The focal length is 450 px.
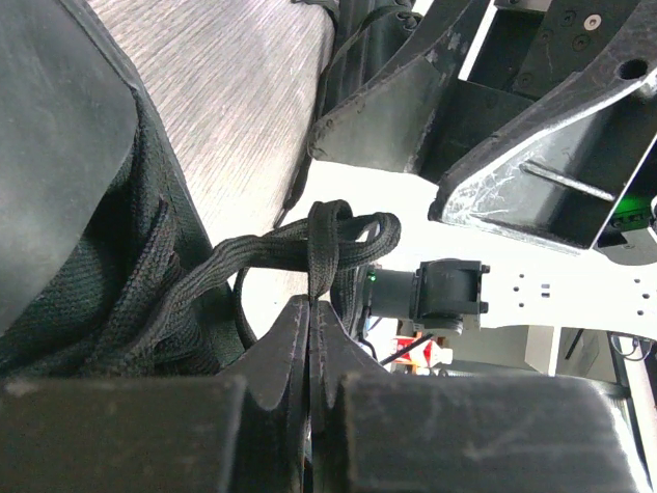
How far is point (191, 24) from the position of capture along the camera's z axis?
0.555 feet

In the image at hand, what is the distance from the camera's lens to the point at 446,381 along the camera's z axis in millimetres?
34

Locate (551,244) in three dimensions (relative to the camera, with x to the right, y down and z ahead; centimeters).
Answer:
(8.0, -0.1, 16.3)

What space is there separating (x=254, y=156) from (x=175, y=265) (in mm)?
147

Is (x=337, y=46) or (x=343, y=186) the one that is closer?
(x=337, y=46)

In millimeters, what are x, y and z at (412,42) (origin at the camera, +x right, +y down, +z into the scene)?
(36, -88, 193)

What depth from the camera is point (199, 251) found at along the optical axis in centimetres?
12.0

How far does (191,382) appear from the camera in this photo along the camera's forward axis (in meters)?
0.034

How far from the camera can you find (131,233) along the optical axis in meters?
0.084

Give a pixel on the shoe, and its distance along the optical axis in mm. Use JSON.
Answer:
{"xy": [30, 204], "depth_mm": 59}

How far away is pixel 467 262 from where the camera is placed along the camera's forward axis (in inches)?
20.69

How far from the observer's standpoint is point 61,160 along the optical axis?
0.064 metres

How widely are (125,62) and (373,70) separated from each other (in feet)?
0.946

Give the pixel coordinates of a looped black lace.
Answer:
(331, 242)

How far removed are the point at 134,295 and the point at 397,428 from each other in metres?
0.063

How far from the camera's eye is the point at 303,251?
132 millimetres

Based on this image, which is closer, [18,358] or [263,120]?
[18,358]

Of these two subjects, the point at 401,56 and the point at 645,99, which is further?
the point at 401,56

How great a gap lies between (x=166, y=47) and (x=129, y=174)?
0.094 meters
